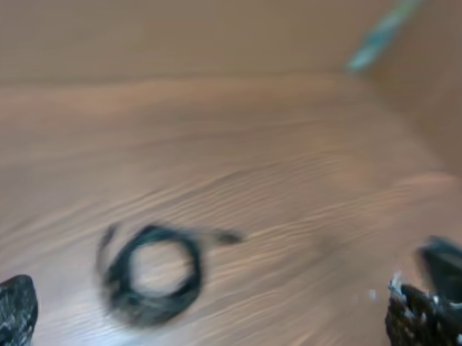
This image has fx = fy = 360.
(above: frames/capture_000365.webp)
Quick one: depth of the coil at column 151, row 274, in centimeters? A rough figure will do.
48 centimetres
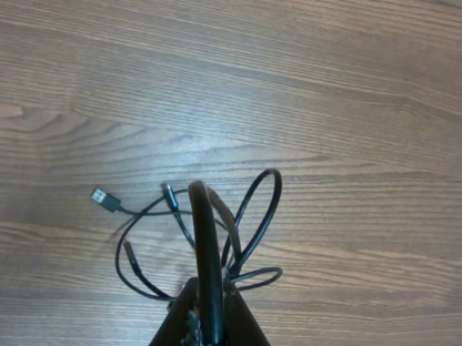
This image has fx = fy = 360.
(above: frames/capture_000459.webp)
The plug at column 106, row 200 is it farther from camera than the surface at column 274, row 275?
nope
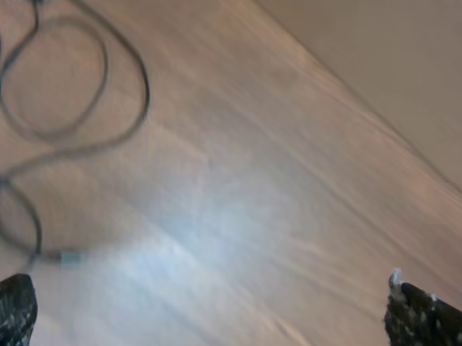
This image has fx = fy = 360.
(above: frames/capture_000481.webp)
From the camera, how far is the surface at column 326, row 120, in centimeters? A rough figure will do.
60 centimetres
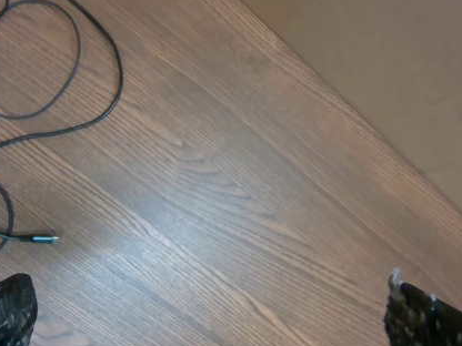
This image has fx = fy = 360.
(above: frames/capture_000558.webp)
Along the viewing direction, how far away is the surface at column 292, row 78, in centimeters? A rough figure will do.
62 centimetres
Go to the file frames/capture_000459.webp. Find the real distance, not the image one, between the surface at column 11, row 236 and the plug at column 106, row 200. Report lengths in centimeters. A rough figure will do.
10 centimetres
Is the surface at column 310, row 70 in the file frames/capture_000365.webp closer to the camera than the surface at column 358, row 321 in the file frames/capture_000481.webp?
nope
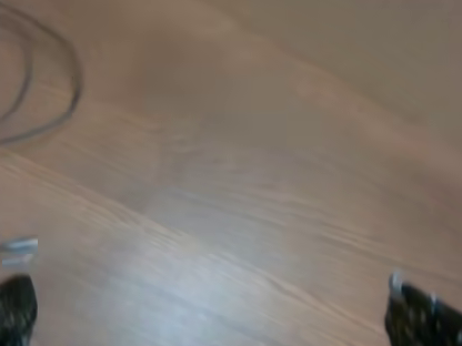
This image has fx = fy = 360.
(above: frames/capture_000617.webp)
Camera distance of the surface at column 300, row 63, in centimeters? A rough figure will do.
63 centimetres
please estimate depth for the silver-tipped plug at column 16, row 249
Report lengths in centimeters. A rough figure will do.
38 centimetres
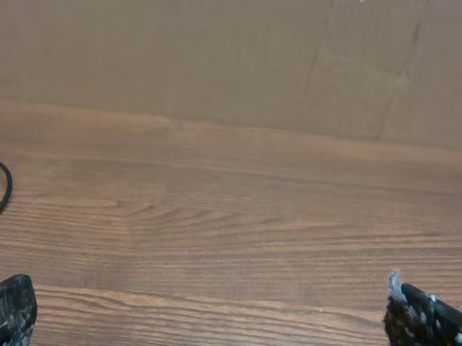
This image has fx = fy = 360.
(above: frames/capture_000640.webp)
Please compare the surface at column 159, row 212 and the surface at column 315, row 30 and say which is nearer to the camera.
the surface at column 159, row 212
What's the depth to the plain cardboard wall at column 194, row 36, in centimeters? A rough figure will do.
56 centimetres
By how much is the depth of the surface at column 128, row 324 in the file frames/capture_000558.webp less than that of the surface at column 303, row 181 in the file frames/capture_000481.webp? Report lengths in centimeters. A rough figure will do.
10 centimetres
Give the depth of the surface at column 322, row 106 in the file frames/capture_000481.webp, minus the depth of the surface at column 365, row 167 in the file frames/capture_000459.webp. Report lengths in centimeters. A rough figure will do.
10 centimetres
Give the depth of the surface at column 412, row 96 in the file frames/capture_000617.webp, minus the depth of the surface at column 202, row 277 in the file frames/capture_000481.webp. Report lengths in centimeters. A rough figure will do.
14 centimetres
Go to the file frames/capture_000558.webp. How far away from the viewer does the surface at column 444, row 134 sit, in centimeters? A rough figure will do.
60 centimetres
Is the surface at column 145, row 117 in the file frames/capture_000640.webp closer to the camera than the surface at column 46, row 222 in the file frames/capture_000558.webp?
nope
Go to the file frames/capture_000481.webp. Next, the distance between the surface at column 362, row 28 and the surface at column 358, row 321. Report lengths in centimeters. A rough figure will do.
44 centimetres
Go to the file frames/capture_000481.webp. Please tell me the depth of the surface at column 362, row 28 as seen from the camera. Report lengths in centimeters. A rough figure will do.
51 centimetres
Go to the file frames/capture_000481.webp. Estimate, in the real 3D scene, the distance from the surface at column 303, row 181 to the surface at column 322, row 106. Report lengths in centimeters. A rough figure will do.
13 centimetres
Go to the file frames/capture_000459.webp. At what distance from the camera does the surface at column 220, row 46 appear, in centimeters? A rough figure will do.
44 centimetres
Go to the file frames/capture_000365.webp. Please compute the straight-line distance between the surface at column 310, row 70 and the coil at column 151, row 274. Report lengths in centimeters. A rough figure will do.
73 centimetres
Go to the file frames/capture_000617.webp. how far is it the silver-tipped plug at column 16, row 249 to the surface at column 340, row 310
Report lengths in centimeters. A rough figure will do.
41 centimetres
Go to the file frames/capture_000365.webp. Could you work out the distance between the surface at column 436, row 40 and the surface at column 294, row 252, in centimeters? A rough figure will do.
71 centimetres
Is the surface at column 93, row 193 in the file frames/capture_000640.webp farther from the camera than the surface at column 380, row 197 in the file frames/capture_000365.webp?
nope
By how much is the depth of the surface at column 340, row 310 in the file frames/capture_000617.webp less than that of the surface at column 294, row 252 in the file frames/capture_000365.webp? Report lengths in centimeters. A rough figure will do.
11 centimetres
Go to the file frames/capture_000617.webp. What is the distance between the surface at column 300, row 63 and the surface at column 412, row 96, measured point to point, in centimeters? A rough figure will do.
20 centimetres
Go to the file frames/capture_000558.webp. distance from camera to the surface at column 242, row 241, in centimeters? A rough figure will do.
54 centimetres
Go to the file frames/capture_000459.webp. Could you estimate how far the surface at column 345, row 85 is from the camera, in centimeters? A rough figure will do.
49 centimetres
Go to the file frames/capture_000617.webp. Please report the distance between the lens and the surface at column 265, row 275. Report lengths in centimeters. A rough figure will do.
47 centimetres
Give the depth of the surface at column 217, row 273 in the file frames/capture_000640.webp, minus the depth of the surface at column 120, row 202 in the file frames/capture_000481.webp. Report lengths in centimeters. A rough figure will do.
-14 centimetres
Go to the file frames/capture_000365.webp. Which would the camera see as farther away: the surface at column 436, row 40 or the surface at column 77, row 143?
the surface at column 436, row 40
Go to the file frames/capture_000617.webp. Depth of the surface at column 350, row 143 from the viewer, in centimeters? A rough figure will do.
60 centimetres
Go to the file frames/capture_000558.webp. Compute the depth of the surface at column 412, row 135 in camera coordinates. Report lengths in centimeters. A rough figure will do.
64 centimetres
